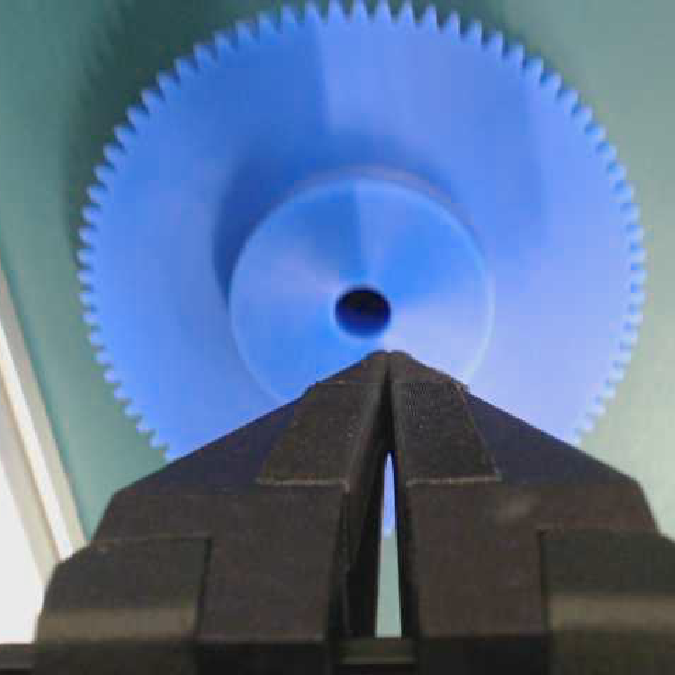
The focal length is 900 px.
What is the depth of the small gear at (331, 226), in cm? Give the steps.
Real size ≈ 12.4 cm
Edges: (82, 238), (637, 212)
Apparent size = √((637 − 82)² + (238 − 212)²) = 556 px
Depth = focal length × real size ÷ apparent size = 900 × 12.4 ÷ 556 = 20.1 cm
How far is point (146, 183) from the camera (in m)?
0.196
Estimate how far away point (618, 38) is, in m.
0.196
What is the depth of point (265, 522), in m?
0.090
